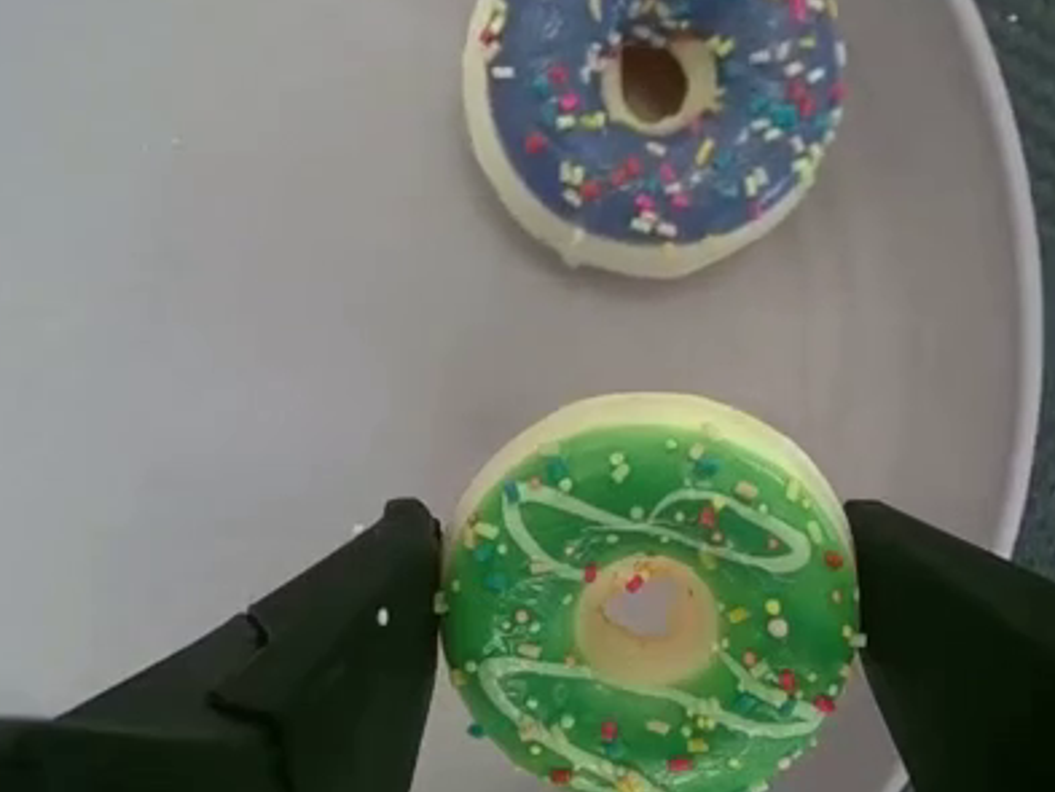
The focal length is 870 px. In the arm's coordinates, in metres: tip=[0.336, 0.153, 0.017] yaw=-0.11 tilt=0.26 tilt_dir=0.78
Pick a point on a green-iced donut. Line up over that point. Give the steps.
Green-iced donut: pixel (645, 618)
Spot straight below the gripper: (641, 530)
Gap right in the image ≈ -0.005 m
Gap up in the image ≈ -0.002 m
Image right, in the arm's axes = (cos(yaw), sin(yaw)) = (cos(-0.11), sin(-0.11)) = (0.994, -0.110)
Image up, in the arm's axes = (-sin(yaw), cos(yaw)) = (0.110, 0.994)
Move = gap right * image right + gap up * image up = -0.005 * (0.994, -0.110) + (-0.002) * (0.110, 0.994) = (-0.005, -0.001) m
Goal = tip + move = (0.336, 0.153) + (-0.005, -0.001) = (0.331, 0.152) m
Distance to move = sqrt((-0.005)^2 + (-0.001)^2) = 0.005 m
Lined up to begin with (within 0.02 m)? 0.005 < 0.02, so yes
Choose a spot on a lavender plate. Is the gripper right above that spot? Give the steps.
Lavender plate: pixel (52, 248)
Spot straight below the gripper: (641, 530)
Gap right in the image ≈ -0.071 m
Gap up in the image ≈ 0.035 m
Image right, in the arm's axes = (cos(yaw), sin(yaw)) = (cos(-0.11), sin(-0.11)) = (0.994, -0.110)
Image up, in the arm's axes = (-sin(yaw), cos(yaw)) = (0.110, 0.994)
Move = gap right * image right + gap up * image up = -0.071 * (0.994, -0.110) + 0.035 * (0.110, 0.994) = (-0.067, 0.043) m
Goal = tip + move = (0.336, 0.153) + (-0.067, 0.043) = (0.269, 0.196) m
Distance to move = sqrt((-0.067)^2 + 0.043^2) = 0.080 m
Lined up (within 0.02 m)? 0.080 >= 0.02, so no
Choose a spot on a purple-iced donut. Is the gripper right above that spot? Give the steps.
Purple-iced donut: pixel (659, 79)
Spot straight below the gripper: (641, 530)
Gap right in the image ≈ 0.003 m
Gap up in the image ≈ 0.056 m
Image right, in the arm's axes = (cos(yaw), sin(yaw)) = (cos(-0.11), sin(-0.11)) = (0.994, -0.110)
Image up, in the arm's axes = (-sin(yaw), cos(yaw)) = (0.110, 0.994)
Move = gap right * image right + gap up * image up = 0.003 * (0.994, -0.110) + 0.056 * (0.110, 0.994) = (0.009, 0.055) m
Goal = tip + move = (0.336, 0.153) + (0.009, 0.055) = (0.345, 0.208) m
Distance to move = sqrt(0.009^2 + 0.055^2) = 0.056 m
Lined up (within 0.02 m)? 0.056 >= 0.02, so no
